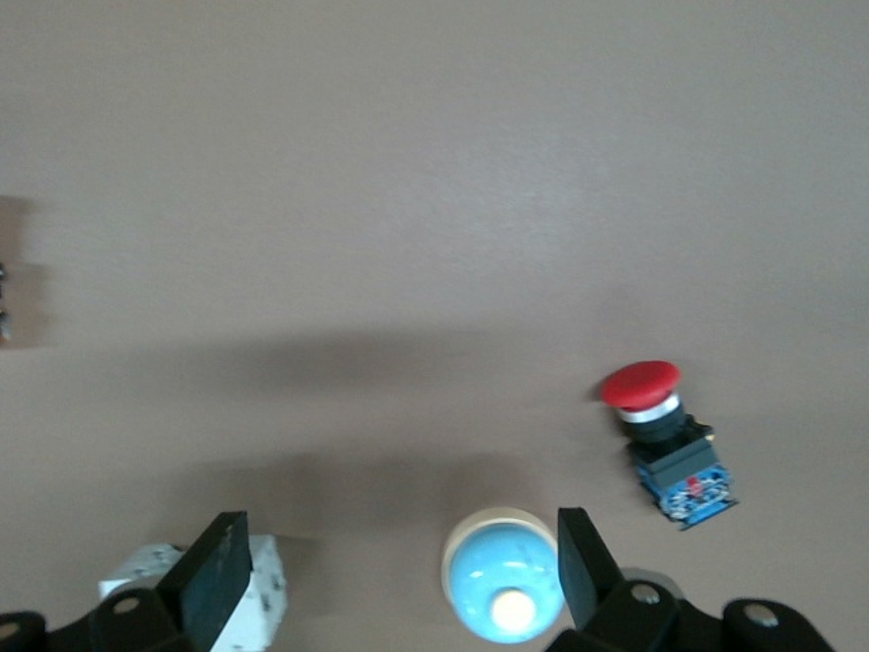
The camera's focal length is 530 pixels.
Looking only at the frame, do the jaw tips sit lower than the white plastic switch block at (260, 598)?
no

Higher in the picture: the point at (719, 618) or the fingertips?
the fingertips

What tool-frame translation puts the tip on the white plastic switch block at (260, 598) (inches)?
left by 2.9; down by 3.2; forward by 3.2

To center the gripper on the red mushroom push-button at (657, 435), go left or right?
right

